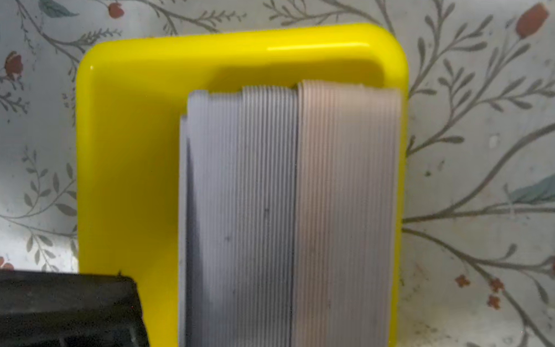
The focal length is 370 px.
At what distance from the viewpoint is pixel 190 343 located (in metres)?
0.097

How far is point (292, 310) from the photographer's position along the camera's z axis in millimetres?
86

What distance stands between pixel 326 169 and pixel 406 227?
2.02 inches

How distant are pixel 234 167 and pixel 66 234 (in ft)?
0.408

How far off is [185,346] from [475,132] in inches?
3.95

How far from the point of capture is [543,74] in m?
0.102

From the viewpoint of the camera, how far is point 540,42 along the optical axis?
0.102 meters

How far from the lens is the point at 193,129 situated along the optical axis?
0.096m

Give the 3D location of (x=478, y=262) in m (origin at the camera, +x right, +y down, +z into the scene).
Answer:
(0.063, 0.026, 0.110)

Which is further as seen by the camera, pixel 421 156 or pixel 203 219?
pixel 421 156

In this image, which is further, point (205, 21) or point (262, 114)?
point (205, 21)

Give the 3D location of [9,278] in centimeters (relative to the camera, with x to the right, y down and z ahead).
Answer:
(-6.6, 2.5, 10.2)

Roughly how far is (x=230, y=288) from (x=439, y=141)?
76 millimetres

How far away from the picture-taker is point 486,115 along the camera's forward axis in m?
0.108

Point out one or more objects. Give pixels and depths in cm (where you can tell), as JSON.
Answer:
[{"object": "small yellow tray", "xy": [122, 181]}, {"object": "credit cards", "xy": [289, 262], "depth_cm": 8.7}]

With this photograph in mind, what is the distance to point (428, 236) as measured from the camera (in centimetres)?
11.6

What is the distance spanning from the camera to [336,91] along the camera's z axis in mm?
82

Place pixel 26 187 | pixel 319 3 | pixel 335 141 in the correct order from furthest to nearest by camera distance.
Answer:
pixel 26 187, pixel 319 3, pixel 335 141
